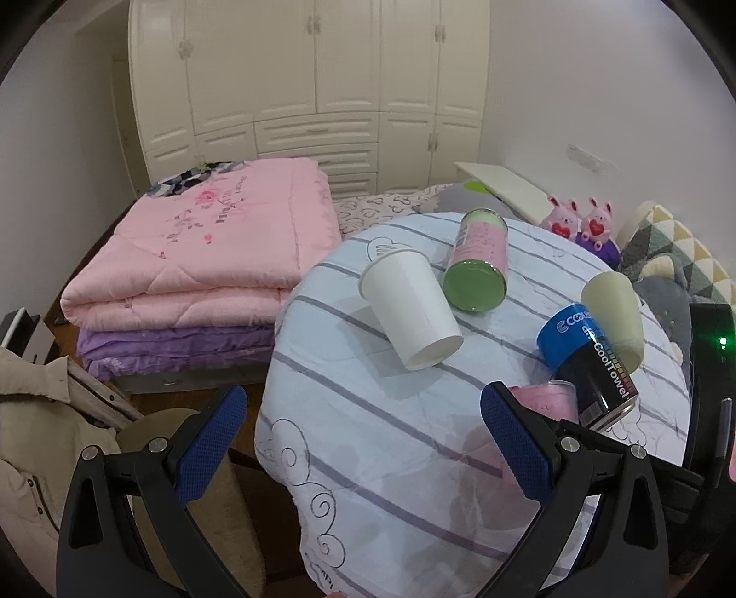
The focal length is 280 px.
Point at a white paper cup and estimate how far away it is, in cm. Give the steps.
Pixel: (399, 287)
Edge pixels: (382, 326), (441, 290)
Size in pixels = √((441 − 382)² + (326 − 290)²) = 69 px
True size ≈ 5.6 cm
Depth = focal length × true size ÷ size in pixels = 280 × 5.6 ÷ 69 = 22.7 cm
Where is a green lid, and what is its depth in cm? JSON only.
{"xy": [474, 285], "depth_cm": 26.1}
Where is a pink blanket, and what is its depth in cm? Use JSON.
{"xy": [215, 254], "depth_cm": 63.9}
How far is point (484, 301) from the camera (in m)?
0.267
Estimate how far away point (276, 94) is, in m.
1.296
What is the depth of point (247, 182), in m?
0.969
